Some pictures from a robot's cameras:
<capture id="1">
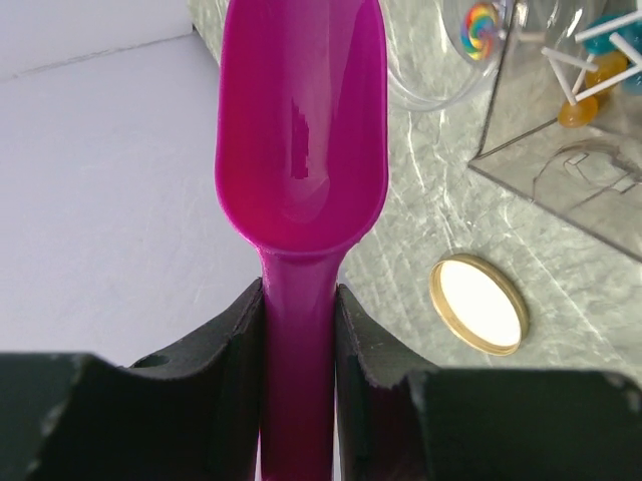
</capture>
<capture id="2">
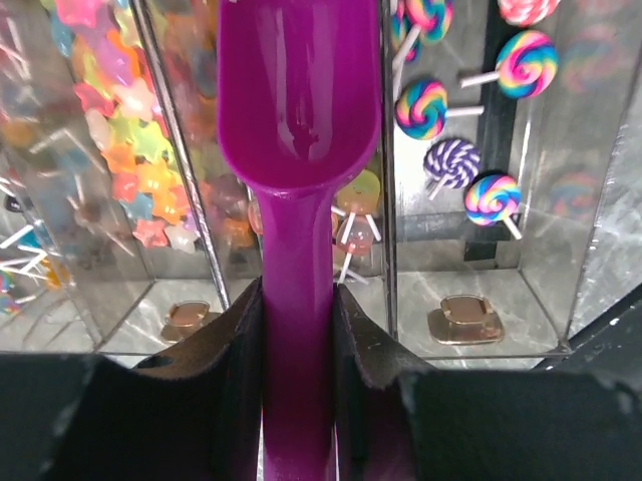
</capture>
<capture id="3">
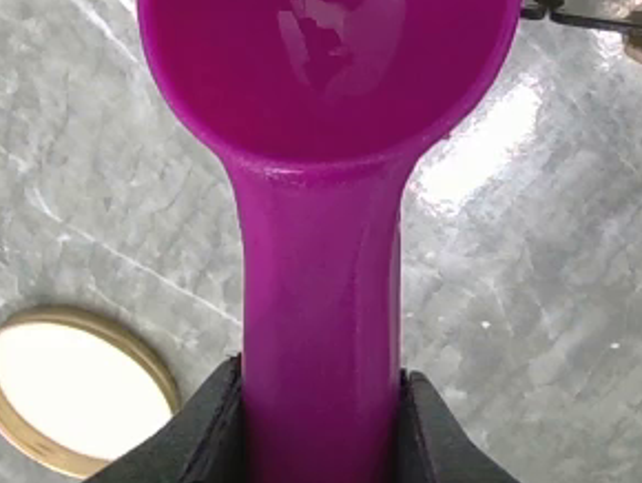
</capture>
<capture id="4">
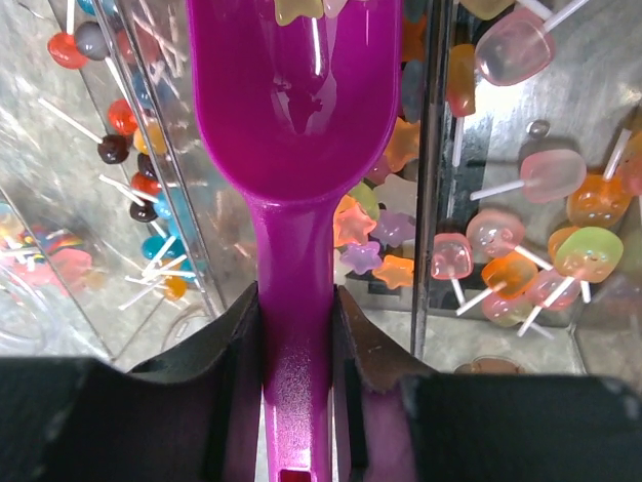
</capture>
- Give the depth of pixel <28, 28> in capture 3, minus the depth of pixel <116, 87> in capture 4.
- 95 millimetres
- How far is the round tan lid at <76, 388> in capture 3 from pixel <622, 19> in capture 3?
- 262 millimetres
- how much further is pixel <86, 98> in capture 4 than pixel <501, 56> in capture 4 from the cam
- 59 millimetres
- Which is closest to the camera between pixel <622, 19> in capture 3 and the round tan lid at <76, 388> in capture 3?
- Pixel <622, 19> in capture 3
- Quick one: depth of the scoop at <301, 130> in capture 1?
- 120 millimetres
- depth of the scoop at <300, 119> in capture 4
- 126 millimetres
